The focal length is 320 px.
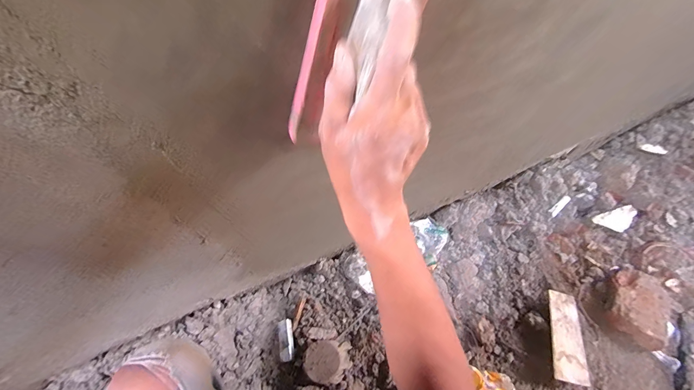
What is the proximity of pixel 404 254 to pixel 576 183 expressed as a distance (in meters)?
0.881

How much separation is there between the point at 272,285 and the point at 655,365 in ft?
2.877

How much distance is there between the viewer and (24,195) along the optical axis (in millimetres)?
253

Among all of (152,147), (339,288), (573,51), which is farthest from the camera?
(339,288)

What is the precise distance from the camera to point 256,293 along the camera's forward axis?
2.536 ft

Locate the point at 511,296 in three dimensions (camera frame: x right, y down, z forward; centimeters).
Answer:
(39.2, 24.2, 76.7)

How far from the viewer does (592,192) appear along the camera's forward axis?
905 mm

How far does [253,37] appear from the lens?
8.62 inches

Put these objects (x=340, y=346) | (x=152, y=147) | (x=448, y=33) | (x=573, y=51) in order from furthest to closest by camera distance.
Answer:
1. (x=340, y=346)
2. (x=573, y=51)
3. (x=448, y=33)
4. (x=152, y=147)

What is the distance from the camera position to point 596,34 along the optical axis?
1.344ft

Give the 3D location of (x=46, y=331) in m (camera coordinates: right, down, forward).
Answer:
(-0.450, 0.205, 0.482)

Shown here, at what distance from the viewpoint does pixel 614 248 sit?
0.824 metres

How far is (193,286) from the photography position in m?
0.560

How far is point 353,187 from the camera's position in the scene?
0.808 ft

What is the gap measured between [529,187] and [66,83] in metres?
0.948

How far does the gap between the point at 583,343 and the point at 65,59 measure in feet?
3.135

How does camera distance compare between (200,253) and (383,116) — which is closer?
(383,116)

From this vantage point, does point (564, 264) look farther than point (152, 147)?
Yes

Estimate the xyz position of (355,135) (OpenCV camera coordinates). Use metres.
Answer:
(0.006, -0.041, 0.222)

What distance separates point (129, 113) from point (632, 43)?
64.6cm

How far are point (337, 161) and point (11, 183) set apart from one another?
0.801ft

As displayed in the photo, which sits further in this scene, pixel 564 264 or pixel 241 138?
pixel 564 264

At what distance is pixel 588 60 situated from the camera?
0.460m
